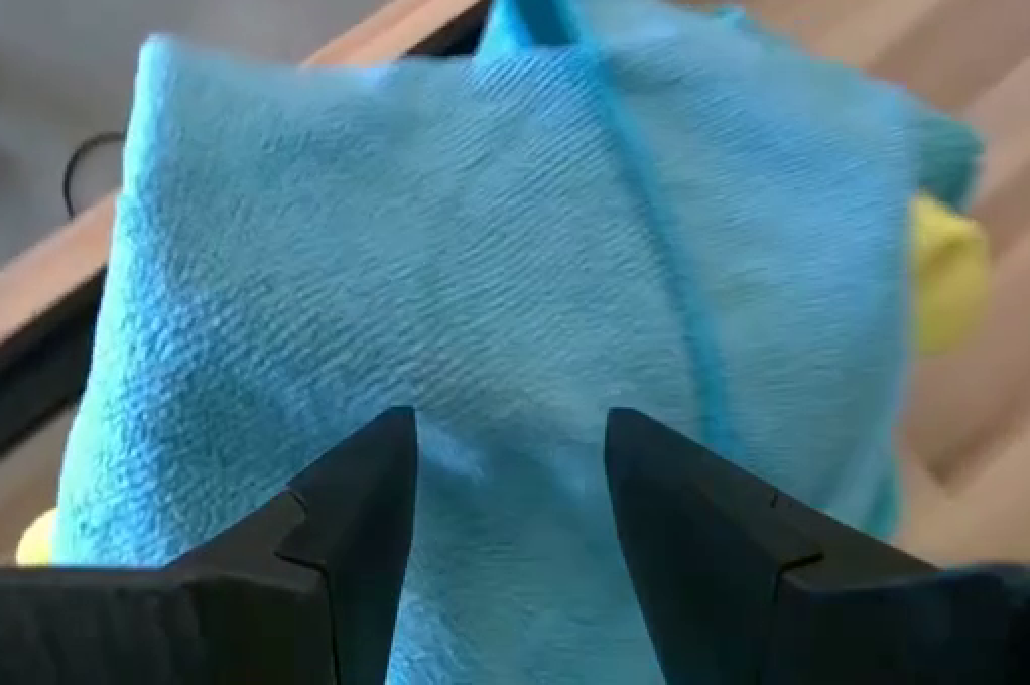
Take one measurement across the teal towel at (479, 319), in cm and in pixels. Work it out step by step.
Actual span ≈ 15.3 cm
Edge pixels: (114, 235), (896, 416)
Apparent span = sqrt((896 - 114)^2 + (416 - 235)^2) = 803 px
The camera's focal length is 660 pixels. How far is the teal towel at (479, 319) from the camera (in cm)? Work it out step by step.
Depth = focal length * actual span / apparent span = 660 * 15.3 / 803 = 12.6 cm
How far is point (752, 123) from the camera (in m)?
0.136
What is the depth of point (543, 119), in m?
0.127
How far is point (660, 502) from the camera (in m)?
0.084
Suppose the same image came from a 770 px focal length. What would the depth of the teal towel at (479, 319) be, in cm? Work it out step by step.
Depth = focal length * actual span / apparent span = 770 * 15.3 / 803 = 14.7 cm
